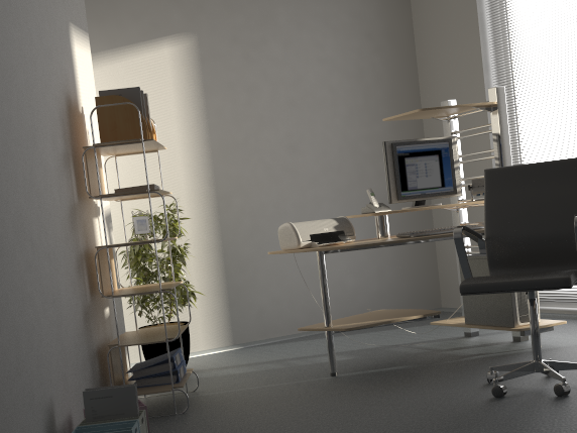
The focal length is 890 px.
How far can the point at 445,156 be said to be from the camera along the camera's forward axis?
557cm

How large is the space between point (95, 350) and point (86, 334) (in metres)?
0.19

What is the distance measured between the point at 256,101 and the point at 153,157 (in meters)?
0.94

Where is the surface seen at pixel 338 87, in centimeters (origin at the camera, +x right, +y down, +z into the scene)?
(40, -102, 716)

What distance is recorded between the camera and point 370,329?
6.84m

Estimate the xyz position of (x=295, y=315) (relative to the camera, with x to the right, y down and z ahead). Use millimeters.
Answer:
(51, 763, 6864)

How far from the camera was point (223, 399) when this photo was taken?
4.70m

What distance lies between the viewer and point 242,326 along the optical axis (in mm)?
6648

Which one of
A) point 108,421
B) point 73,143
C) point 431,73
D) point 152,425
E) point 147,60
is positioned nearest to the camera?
point 108,421

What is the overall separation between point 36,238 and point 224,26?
349 centimetres

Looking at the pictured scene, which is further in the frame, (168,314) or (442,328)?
(442,328)

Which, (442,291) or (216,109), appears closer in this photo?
(216,109)

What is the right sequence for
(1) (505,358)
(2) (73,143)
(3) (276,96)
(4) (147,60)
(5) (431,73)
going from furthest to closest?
(5) (431,73)
(3) (276,96)
(4) (147,60)
(1) (505,358)
(2) (73,143)

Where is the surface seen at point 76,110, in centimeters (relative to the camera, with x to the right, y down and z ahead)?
(-112, -55, 475)

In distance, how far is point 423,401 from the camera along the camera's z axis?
13.5 ft

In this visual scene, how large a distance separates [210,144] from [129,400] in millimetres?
3301

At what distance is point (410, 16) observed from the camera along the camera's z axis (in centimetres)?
753

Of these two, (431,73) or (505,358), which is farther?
(431,73)

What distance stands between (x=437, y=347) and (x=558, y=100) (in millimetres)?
2091

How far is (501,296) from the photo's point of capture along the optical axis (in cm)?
523

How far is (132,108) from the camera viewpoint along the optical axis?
462cm

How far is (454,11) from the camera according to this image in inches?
278

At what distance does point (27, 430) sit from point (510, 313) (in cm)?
302
